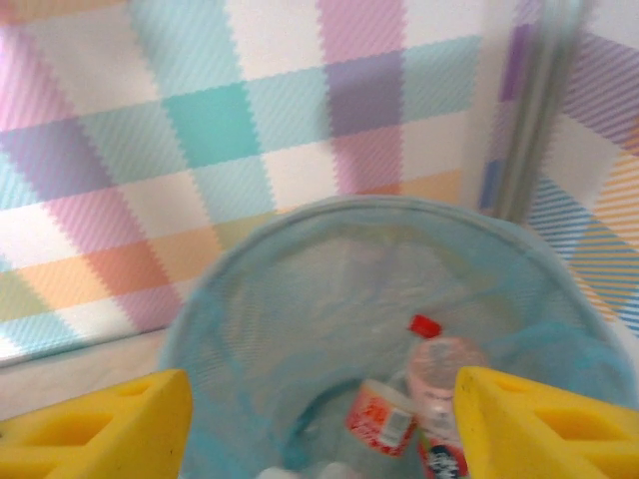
To drag a selection box from the center of the red-labelled bottle at <380, 414> to the center of the translucent blue liner at <299, 299> in top-origin pixel coordinates, would the y displacement be negative or positive? Format: JSON
Answer: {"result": "negative"}
Which way should I push the pink bottle at <439, 372> to get it closer to the translucent blue liner at <299, 299>: left or right, from the camera's view? Format: JSON
Answer: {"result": "left"}
An arrow in the image starts at the pink bottle at <439, 372> and ends at the translucent blue liner at <299, 299>. Ignoring vertical movement, which way does it point, right or left? Format: JSON
Answer: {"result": "left"}
